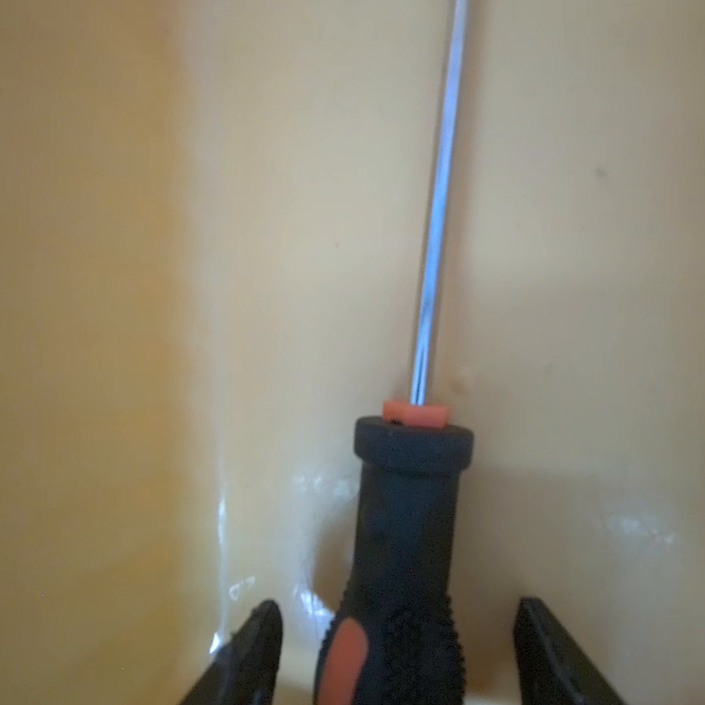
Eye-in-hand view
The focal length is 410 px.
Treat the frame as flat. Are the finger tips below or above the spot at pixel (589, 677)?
above
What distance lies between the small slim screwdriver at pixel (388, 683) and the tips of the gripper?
1.3 centimeters
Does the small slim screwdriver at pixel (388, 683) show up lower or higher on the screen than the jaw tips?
lower
